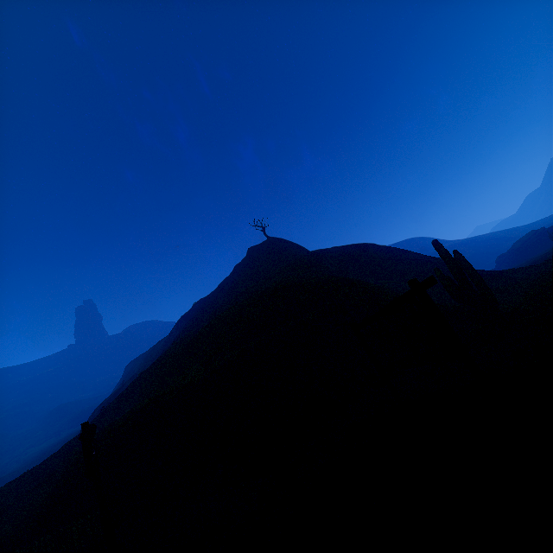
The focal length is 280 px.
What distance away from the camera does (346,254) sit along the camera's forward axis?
32.0 meters

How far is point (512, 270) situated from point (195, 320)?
114 feet

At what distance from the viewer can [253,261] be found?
40.8 metres

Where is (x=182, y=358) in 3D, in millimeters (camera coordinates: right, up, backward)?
(-6230, -5426, -18375)

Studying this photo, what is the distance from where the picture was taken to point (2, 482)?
52656 mm

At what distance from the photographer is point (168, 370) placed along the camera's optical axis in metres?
18.4

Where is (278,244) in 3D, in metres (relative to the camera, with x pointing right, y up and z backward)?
(0.31, 4.59, -39.19)

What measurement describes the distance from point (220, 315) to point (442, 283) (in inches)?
525

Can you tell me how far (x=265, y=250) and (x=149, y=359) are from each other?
32.4 m

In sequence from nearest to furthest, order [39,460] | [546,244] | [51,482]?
[51,482], [39,460], [546,244]

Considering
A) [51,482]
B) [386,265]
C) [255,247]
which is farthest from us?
[255,247]

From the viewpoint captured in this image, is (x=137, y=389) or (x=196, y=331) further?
(x=196, y=331)

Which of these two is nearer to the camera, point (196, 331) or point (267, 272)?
point (196, 331)

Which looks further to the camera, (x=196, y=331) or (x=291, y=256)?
(x=291, y=256)

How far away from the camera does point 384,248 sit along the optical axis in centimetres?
3259

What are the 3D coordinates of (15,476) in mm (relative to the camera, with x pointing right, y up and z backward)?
(-50142, -38500, -53219)

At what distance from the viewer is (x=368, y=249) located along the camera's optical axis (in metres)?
32.4

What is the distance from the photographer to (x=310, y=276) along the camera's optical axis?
20.0m

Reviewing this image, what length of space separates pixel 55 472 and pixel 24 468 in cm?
5647

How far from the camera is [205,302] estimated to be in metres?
41.8

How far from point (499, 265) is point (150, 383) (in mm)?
85744

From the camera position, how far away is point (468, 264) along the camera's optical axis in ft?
38.7

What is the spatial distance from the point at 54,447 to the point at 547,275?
88200mm
